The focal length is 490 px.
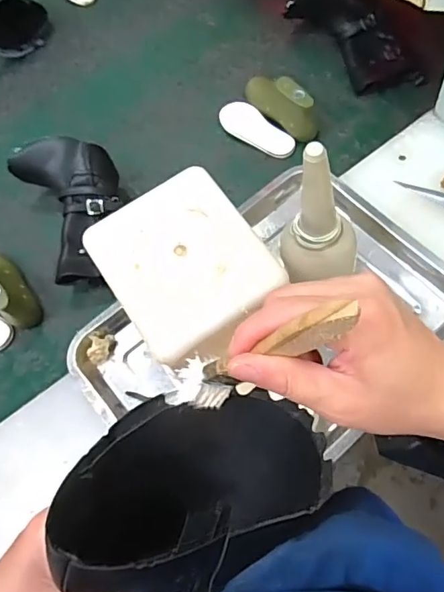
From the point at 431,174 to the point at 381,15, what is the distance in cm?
31.0

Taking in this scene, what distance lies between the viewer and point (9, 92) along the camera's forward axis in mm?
861

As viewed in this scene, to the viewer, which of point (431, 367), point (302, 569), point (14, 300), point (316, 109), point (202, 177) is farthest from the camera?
point (316, 109)

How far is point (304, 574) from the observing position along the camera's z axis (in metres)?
0.37

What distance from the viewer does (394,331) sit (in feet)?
0.66

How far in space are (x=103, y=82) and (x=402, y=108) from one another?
495 mm

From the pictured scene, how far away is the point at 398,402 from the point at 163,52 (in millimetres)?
820

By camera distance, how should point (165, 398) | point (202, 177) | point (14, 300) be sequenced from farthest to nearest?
point (14, 300)
point (202, 177)
point (165, 398)

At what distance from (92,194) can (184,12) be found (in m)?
0.45

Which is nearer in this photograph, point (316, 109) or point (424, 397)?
point (424, 397)

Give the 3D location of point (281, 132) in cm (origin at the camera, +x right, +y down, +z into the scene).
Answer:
(9.0, -24.6, 73.5)

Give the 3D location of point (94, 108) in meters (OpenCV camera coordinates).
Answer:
(-0.208, -0.307, 0.818)

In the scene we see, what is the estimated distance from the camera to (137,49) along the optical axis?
0.87 m

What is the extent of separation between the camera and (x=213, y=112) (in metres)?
0.78

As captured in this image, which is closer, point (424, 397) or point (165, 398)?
point (424, 397)

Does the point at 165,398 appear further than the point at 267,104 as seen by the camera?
No

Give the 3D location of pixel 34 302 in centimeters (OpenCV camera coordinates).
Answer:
(-24.1, 0.8, 65.3)

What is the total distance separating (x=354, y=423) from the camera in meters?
0.22

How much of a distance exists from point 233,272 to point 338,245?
168 mm

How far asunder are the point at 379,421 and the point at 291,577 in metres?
0.22

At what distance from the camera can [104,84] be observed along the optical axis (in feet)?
2.75

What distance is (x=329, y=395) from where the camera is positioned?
216 mm

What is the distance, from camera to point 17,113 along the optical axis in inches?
33.11
